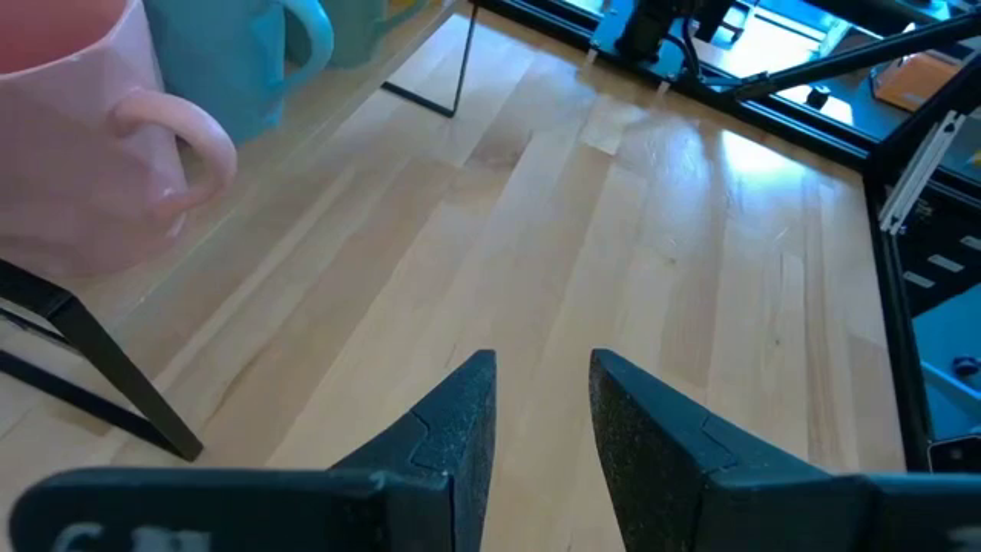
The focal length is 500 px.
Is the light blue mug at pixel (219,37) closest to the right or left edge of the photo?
left
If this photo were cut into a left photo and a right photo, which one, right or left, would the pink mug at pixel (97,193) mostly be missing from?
right
